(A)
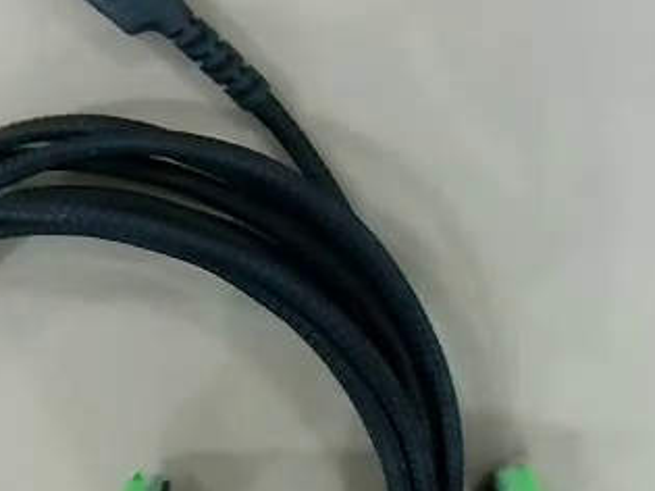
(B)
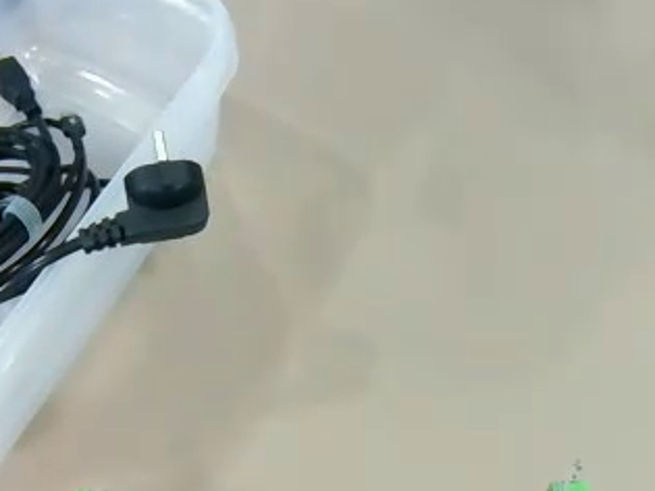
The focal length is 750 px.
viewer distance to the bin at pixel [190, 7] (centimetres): 40.2
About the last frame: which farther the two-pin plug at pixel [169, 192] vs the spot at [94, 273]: spot at [94, 273]
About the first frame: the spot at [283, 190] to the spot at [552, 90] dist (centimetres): 5.1
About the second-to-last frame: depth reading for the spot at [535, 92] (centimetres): 12.9
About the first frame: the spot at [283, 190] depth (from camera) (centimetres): 12.1
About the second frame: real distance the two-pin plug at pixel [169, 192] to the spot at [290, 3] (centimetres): 27.7
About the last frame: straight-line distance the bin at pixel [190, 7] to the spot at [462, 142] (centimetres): 20.2
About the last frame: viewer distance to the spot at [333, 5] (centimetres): 54.8
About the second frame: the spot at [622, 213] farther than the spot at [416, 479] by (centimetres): 7.8
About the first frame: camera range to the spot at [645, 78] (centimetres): 12.7
